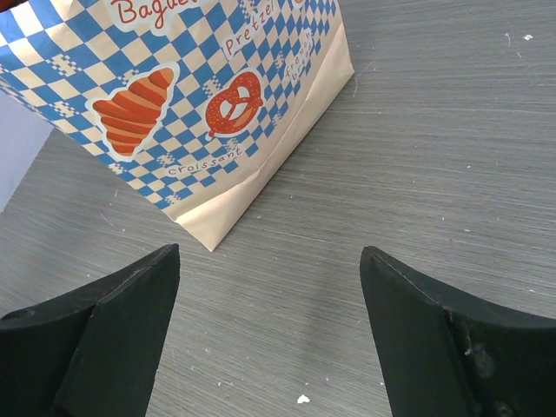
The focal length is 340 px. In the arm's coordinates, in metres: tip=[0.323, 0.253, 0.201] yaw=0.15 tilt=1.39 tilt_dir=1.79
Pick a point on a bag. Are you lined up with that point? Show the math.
Bag: at (192, 95)
Where the gripper would land, going straight down: (348, 326)
Gap right in the picture ≈ -0.055 m
Gap up in the picture ≈ 0.120 m
Picture right, in the arm's axes = (cos(yaw), sin(yaw)) = (cos(0.15), sin(0.15)) = (0.989, 0.149)
Picture up, in the arm's axes = (-sin(yaw), cos(yaw)) = (-0.149, 0.989)
Move = gap right * picture right + gap up * picture up = -0.055 * (0.989, 0.149) + 0.120 * (-0.149, 0.989) = (-0.072, 0.110) m
Target = tip + move = (0.323, 0.253) + (-0.072, 0.110) = (0.251, 0.363) m
Length of the move = sqrt((-0.072)^2 + 0.110^2) = 0.131 m
Lined up (within 0.02 m)? 0.131 >= 0.02, so no
